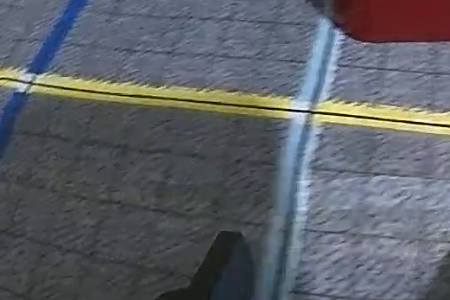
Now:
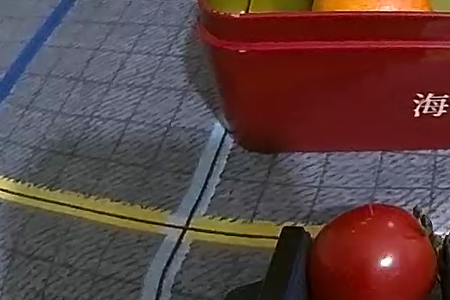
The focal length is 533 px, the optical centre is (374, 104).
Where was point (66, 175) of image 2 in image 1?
[169, 71]
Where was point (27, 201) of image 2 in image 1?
[129, 99]
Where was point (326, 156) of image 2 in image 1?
[434, 45]
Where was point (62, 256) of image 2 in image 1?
[179, 147]
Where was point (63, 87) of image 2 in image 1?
out of view
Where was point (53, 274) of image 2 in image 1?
[171, 165]
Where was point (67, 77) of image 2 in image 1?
out of view
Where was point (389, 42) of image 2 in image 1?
out of view
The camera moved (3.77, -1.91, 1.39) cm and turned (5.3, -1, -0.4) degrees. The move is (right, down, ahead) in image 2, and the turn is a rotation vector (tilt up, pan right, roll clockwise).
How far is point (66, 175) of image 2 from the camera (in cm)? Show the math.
Same point in image 1: (169, 71)
Lens distortion: too large to triangulate
Depth ~ 15.4 cm
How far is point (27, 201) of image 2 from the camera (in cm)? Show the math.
Same point in image 1: (129, 99)
Lens distortion: too large to triangulate
Depth ~ 14.6 cm
